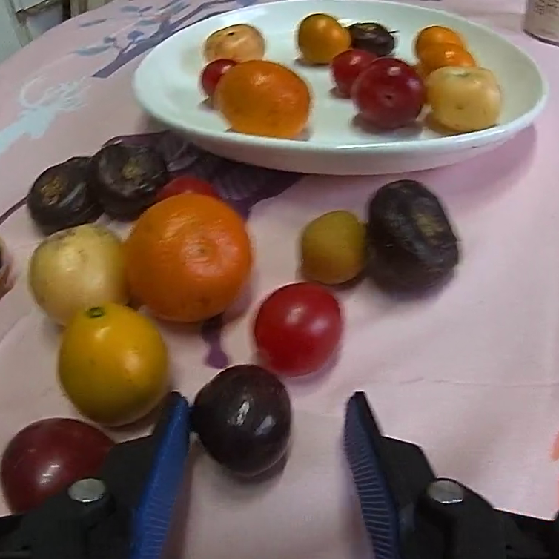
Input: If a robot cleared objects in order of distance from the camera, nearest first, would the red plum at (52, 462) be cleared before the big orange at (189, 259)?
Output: yes
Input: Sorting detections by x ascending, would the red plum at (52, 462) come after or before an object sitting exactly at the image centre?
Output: before
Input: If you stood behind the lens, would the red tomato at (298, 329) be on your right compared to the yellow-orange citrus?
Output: yes
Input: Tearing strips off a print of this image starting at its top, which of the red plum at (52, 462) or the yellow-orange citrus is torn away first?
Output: the yellow-orange citrus
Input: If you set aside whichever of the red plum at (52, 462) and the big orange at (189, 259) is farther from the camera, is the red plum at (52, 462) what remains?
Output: yes
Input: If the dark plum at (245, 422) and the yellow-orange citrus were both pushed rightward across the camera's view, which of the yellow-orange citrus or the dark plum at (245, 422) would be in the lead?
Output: the dark plum
